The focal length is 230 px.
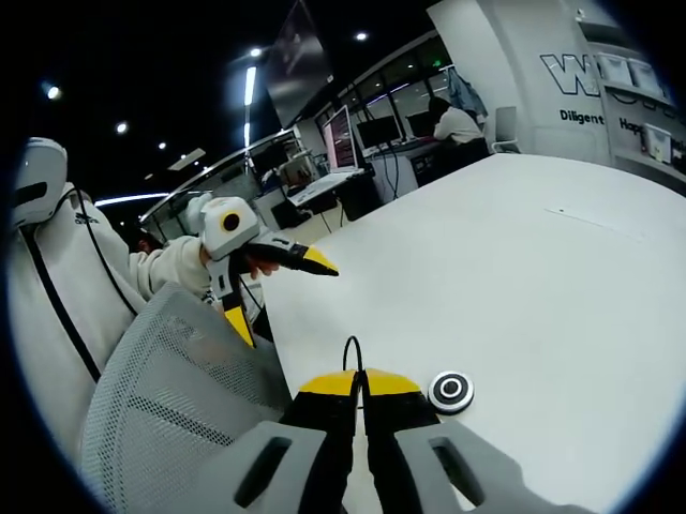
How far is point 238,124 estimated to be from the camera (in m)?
3.60

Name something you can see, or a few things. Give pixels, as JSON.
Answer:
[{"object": "thin black rubber ring", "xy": [353, 352]}]

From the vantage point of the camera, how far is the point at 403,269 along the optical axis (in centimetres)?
37.5

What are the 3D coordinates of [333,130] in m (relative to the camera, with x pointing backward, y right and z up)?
(-0.807, -0.072, 0.542)

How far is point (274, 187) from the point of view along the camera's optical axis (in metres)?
3.52

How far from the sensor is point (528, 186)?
18.10 inches

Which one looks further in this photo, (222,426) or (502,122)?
(502,122)

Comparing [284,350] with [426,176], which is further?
[426,176]

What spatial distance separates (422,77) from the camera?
8.434ft

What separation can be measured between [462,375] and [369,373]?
0.393 ft

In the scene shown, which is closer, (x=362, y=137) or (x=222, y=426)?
(x=222, y=426)

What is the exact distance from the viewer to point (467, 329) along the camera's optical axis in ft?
0.75

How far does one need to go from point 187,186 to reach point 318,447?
234.25 inches

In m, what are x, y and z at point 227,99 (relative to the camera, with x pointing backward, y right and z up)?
(-2.577, -2.028, 2.700)

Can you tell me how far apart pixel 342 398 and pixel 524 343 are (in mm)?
213

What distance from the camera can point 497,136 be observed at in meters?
1.67

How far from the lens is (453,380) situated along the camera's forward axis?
0.17m

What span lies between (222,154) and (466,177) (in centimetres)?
569.1
